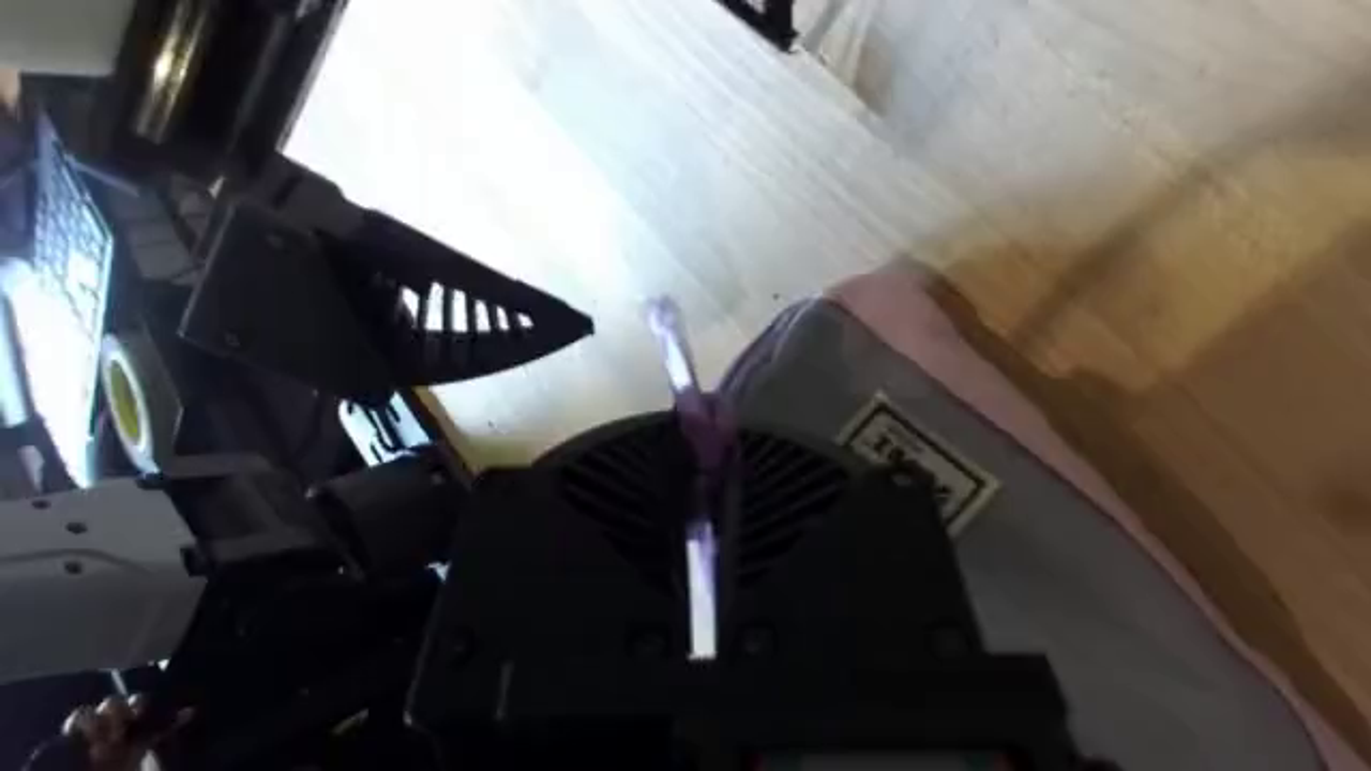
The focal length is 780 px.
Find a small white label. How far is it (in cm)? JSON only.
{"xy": [883, 435], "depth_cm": 21.7}
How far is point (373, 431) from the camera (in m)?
0.479
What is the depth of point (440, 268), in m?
0.215
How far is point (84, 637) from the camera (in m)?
0.304
